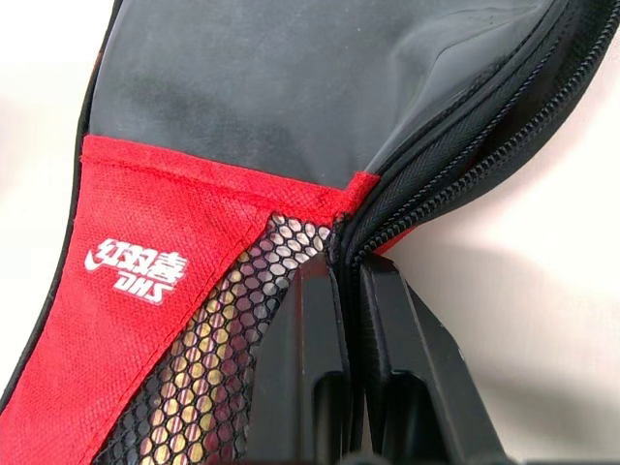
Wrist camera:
The 3D distance between pixel (57,432) and pixel (392,305) comes to 4 inches.
Pixel (154,181) is at a depth of 5 inches.
Between pixel (557,225) and pixel (392,305), the one closer to the camera is pixel (392,305).
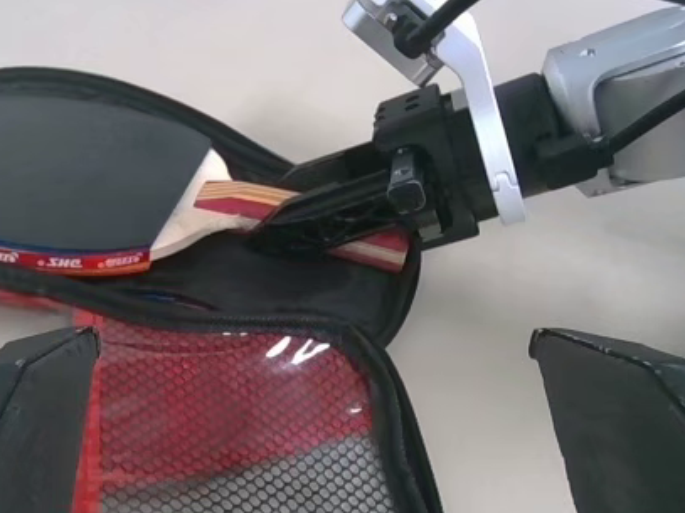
The 3D distance between the open case at pixel (281,458) and pixel (167,357) comes to 2 inches.
Pixel (292,392) is at a depth of 9 inches.
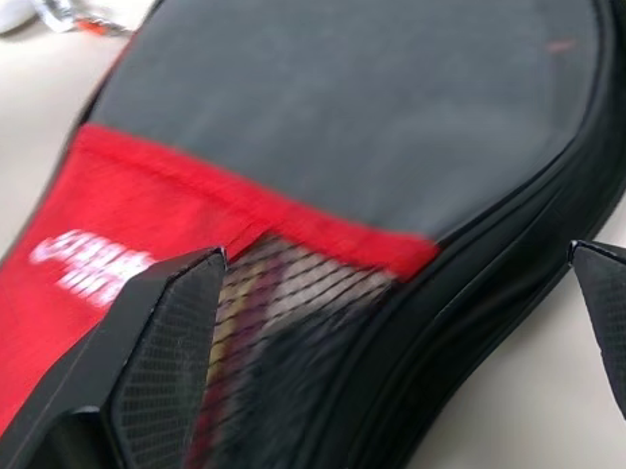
The 3D distance between pixel (18,320) and pixel (62,37) comes to 7 inches.
Pixel (18,320) is at a depth of 6 inches.
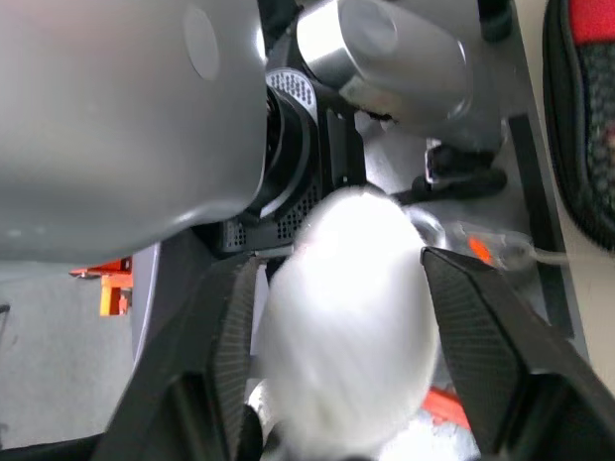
The blurred white ball at pixel (346,321) is at a depth of 4 inches.
